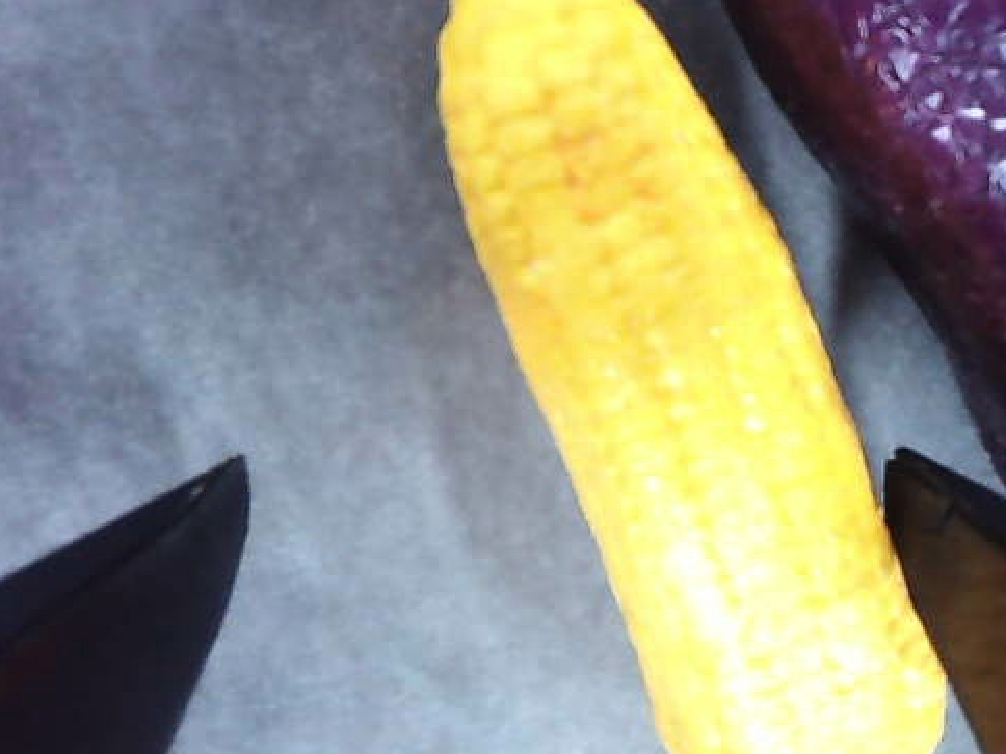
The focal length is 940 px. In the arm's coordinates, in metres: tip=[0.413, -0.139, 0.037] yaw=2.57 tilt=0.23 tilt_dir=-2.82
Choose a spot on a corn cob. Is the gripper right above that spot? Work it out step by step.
Corn cob: at (680, 379)
Spot straight below the gripper: (550, 432)
Error right in the image ≈ 0.010 m
Error up in the image ≈ 0.021 m
Image right, in the arm's axes = (cos(yaw), sin(yaw)) = (cos(2.57), sin(2.57)) = (-0.841, 0.541)
Image up, in the arm's axes = (-sin(yaw), cos(yaw)) = (-0.541, -0.841)
Move = error right · image right + error up · image up = 0.010 · (-0.841, 0.541) + 0.021 · (-0.541, -0.841) = (-0.020, -0.012) m
Goal = tip + move = (0.413, -0.139) + (-0.020, -0.012) = (0.393, -0.151) m
Distance to move = √((-0.020)² + (-0.012)²) = 0.023 m
Lined up (within 0.02 m)? 0.023 ≥ 0.02, so no
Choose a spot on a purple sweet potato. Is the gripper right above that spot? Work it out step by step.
Purple sweet potato: at (971, 148)
Spot straight below the gripper: (550, 432)
Error right in the image ≈ 0.047 m
Error up in the image ≈ 0.047 m
Image right, in the arm's axes = (cos(yaw), sin(yaw)) = (cos(2.57), sin(2.57)) = (-0.841, 0.541)
Image up, in the arm's axes = (-sin(yaw), cos(yaw)) = (-0.541, -0.841)
Move = error right · image right + error up · image up = 0.047 · (-0.841, 0.541) + 0.047 · (-0.541, -0.841) = (-0.065, -0.014) m
Goal = tip + move = (0.413, -0.139) + (-0.065, -0.014) = (0.348, -0.153) m
Distance to move = √((-0.065)² + (-0.014)²) = 0.066 m
Lined up (within 0.02 m)? 0.066 ≥ 0.02, so no
